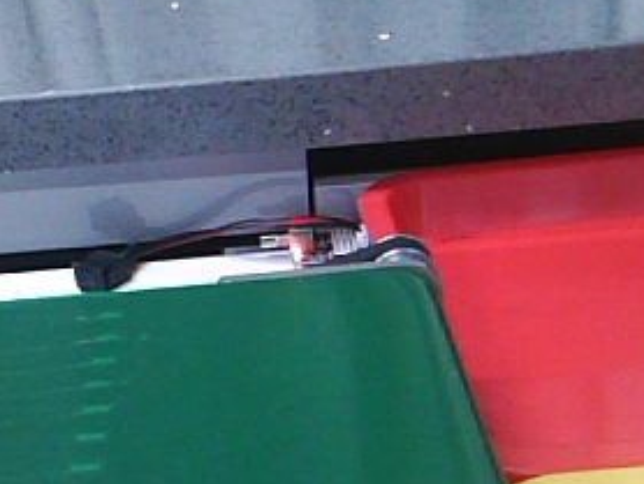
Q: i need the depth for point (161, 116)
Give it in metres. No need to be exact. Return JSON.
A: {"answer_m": 0.55}
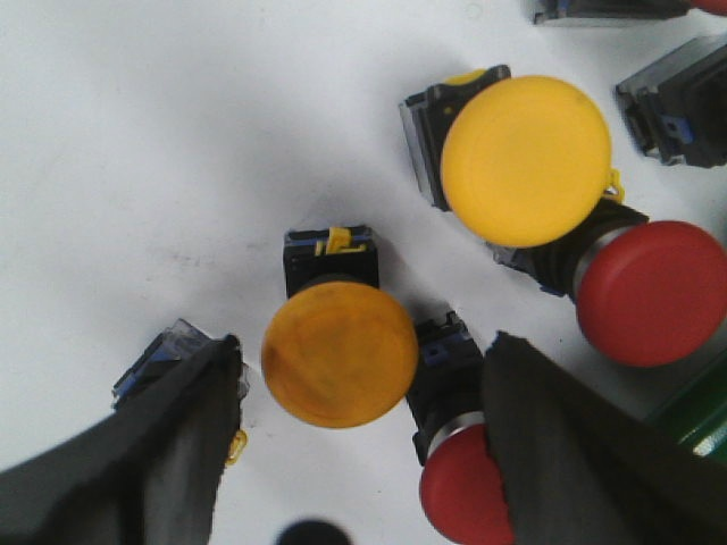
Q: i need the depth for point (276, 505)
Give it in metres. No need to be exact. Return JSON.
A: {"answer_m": 0.23}
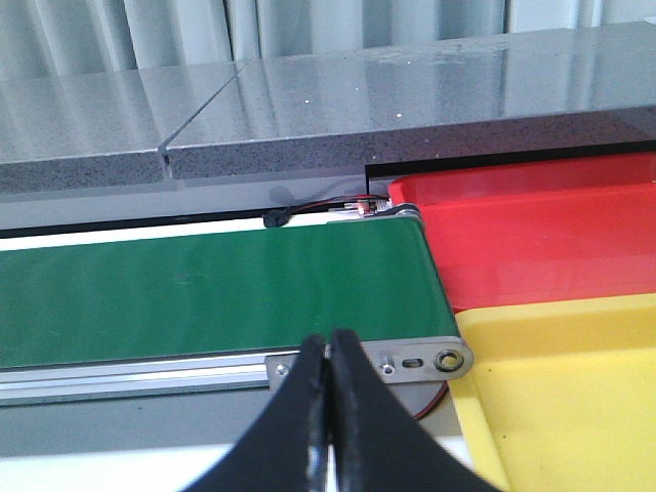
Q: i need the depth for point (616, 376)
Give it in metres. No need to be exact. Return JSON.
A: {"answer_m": 0.33}
